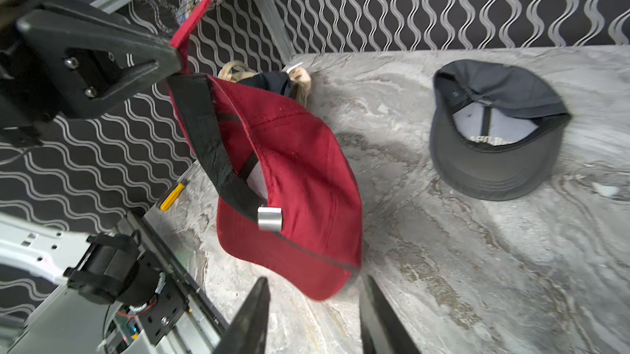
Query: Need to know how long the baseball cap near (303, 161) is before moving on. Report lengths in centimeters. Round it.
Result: The actual length of the baseball cap near (303, 161) is close to 25 centimeters.
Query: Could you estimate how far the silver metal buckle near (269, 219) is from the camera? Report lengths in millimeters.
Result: The silver metal buckle near (269, 219) has a depth from the camera of 237 millimeters.
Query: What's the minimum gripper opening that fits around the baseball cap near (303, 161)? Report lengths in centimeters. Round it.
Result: From the image, the width of the baseball cap near (303, 161) is estimated at 14 centimeters.
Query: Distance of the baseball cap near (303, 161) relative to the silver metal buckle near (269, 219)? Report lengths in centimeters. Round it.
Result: Taking depth into account, the silver metal buckle near (269, 219) and the baseball cap near (303, 161) are 6 centimeters apart.
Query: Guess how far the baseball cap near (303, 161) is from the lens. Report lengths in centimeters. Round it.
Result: The baseball cap near (303, 161) has a depth from the camera of 26 centimeters.
